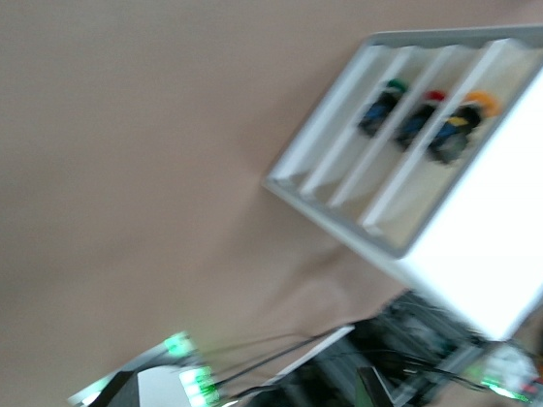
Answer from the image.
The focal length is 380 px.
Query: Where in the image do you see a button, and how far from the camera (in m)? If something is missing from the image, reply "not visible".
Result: (463, 116), 0.404 m
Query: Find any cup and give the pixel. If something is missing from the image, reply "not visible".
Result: not visible
